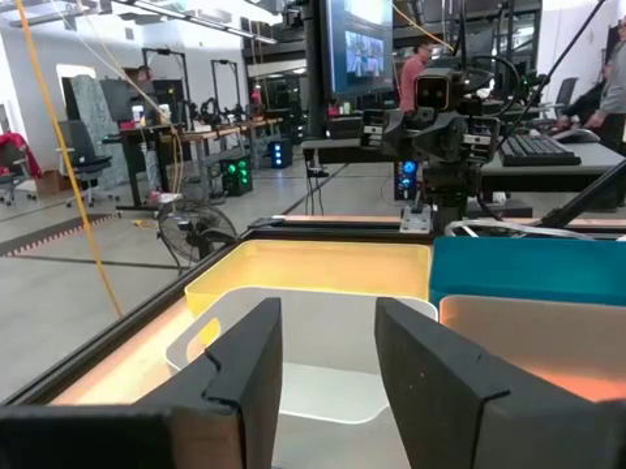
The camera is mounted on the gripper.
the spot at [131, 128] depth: 425 cm.
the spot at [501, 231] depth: 69 cm.
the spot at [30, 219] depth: 439 cm.
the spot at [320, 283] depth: 58 cm.
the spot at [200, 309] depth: 45 cm.
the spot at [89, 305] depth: 248 cm.
